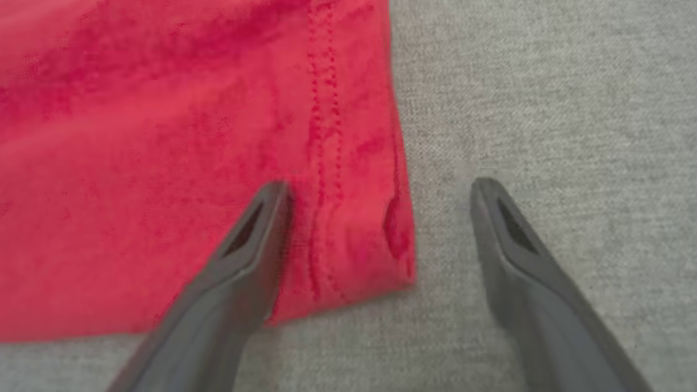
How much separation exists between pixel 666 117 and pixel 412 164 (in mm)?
61

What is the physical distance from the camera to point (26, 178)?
11.9 centimetres

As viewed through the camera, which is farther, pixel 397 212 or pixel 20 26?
pixel 20 26

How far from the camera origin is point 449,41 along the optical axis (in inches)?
4.96

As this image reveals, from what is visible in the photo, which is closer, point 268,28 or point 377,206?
point 377,206

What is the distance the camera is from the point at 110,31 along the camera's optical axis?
132 mm

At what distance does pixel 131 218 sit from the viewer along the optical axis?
0.368 feet

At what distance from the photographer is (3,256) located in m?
0.114

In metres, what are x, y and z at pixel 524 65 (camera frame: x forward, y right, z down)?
(0.116, 0.047, -0.035)

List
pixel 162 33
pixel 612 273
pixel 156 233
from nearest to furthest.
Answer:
pixel 612 273, pixel 156 233, pixel 162 33

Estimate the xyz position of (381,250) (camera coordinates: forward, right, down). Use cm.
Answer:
(9.0, 0.6, 1.1)

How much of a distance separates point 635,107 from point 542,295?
2.38 inches

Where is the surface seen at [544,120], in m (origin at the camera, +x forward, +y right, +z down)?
(0.106, 0.048, -0.018)

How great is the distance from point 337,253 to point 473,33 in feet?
0.252

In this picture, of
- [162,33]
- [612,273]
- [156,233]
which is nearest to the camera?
[612,273]

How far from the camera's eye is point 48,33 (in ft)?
0.434

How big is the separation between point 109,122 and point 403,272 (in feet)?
0.290

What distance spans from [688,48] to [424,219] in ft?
0.277

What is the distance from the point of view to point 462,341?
0.276 feet

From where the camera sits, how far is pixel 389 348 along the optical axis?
0.283ft

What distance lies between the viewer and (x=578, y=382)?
62mm

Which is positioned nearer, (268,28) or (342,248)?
(342,248)
